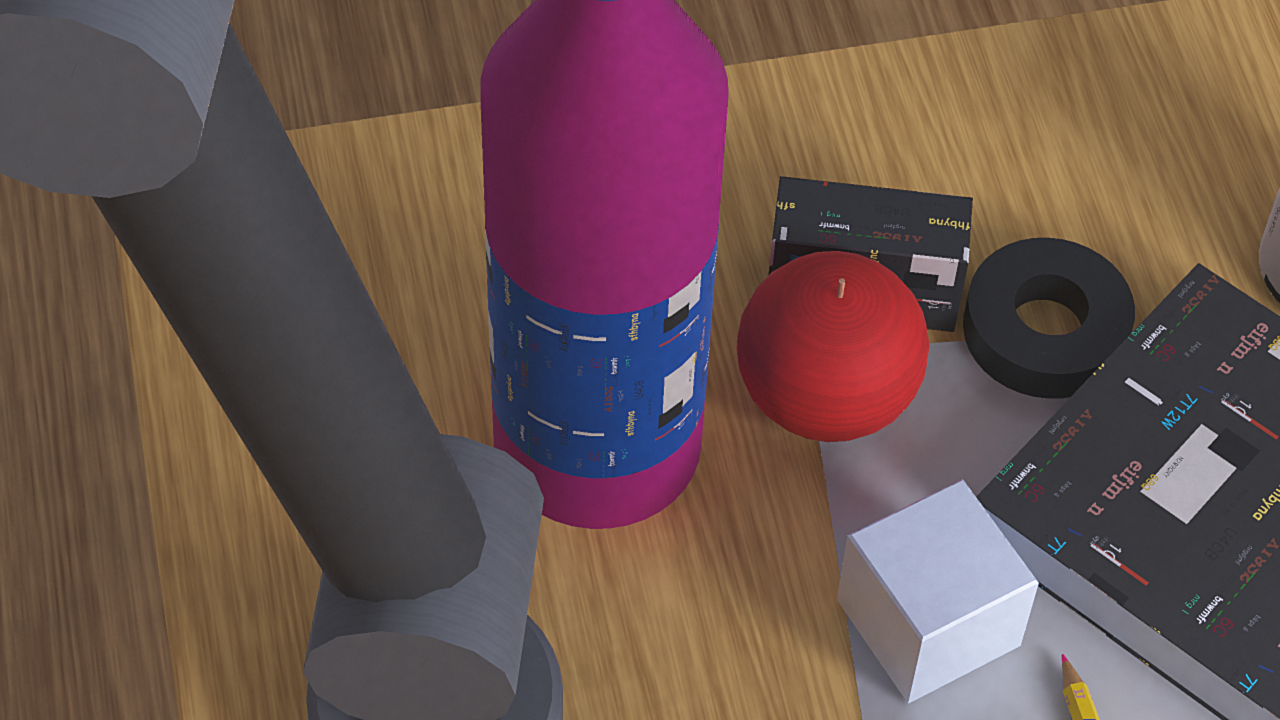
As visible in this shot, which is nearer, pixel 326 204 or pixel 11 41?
pixel 11 41

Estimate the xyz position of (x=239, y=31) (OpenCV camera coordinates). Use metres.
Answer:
(-0.335, -0.275, 2.336)

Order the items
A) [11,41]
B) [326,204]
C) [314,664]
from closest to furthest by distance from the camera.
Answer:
[11,41] → [314,664] → [326,204]

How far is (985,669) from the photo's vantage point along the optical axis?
3.678 feet

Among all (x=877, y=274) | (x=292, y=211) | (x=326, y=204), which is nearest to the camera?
(x=292, y=211)

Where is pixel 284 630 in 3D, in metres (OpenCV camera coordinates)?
(-0.143, 0.109, 1.125)

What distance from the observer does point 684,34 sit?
0.960 meters

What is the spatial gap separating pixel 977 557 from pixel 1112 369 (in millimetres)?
129

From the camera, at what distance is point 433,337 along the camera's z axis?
3.958ft

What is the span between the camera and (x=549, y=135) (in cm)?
95.8

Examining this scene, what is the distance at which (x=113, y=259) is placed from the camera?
2202 millimetres

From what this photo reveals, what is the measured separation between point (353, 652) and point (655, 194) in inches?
7.50

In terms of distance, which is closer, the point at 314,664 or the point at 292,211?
the point at 292,211

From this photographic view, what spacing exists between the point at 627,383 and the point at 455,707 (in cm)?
14.9

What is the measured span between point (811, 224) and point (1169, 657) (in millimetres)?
234

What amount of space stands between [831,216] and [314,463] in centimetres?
35.9

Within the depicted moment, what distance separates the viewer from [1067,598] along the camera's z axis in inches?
44.72

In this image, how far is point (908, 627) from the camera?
1074 mm

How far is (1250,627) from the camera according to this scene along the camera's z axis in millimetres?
1103

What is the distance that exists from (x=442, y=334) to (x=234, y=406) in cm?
34.0

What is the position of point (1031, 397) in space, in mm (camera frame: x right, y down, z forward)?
(168, 16, 1195)

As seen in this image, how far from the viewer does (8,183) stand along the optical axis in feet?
7.355

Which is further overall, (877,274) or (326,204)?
(326,204)
